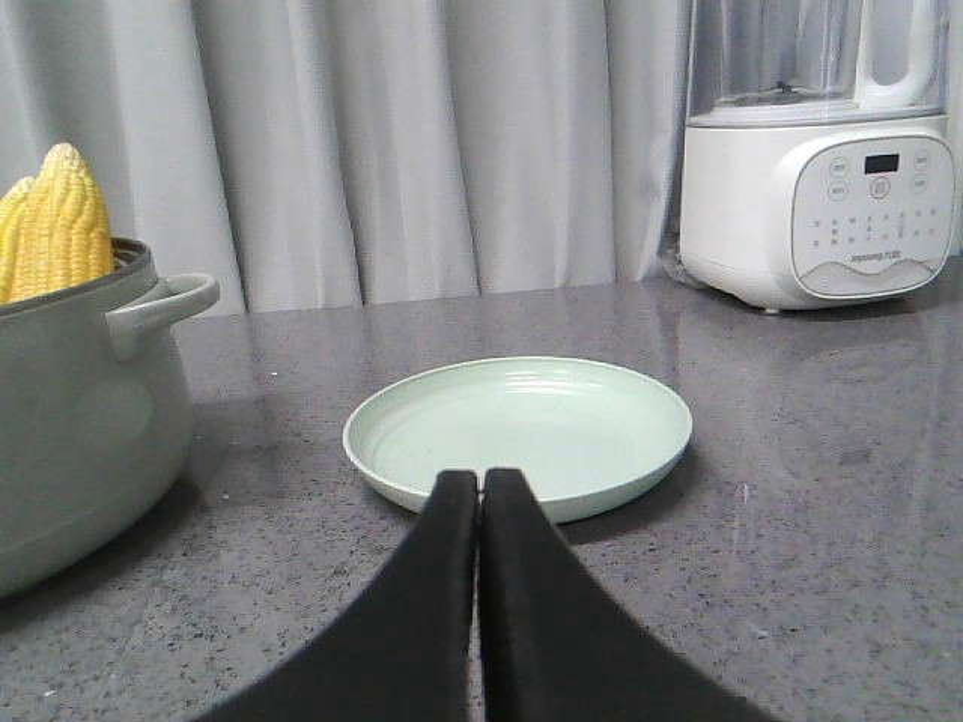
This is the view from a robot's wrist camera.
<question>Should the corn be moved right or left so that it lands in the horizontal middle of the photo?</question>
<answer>right</answer>
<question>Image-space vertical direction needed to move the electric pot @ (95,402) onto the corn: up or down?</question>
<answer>up</answer>
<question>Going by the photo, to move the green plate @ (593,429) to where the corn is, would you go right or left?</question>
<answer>left</answer>
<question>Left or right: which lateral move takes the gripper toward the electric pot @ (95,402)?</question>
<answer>left</answer>
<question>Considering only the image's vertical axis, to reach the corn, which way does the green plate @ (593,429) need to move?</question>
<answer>up</answer>
